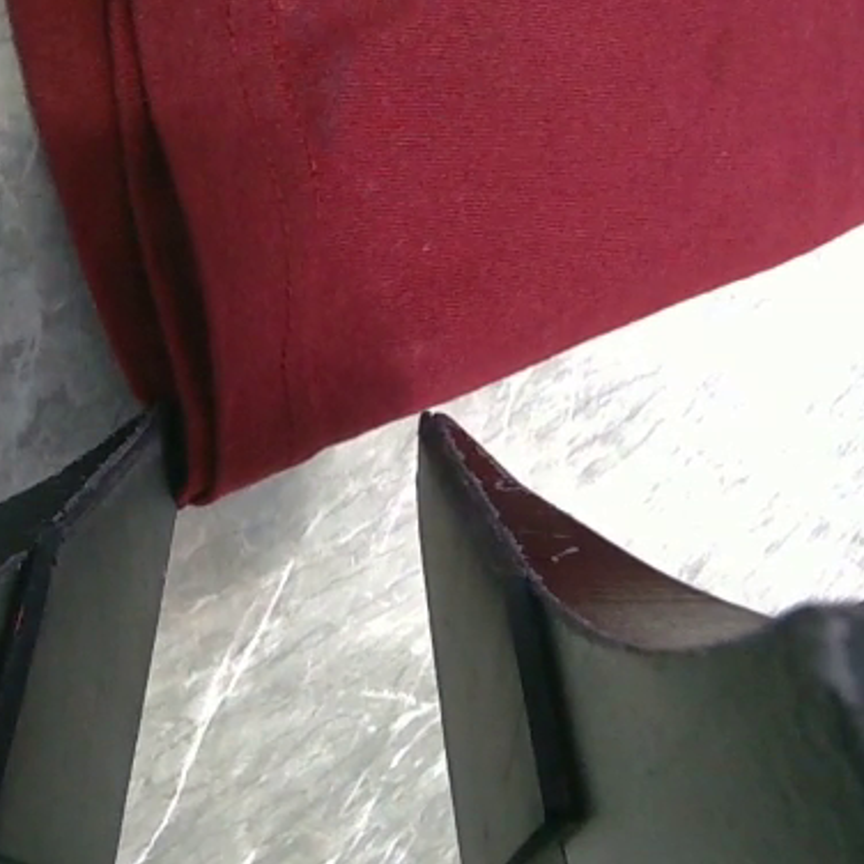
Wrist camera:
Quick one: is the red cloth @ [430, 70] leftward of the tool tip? Nope.
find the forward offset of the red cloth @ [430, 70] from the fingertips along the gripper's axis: 4.5 cm.
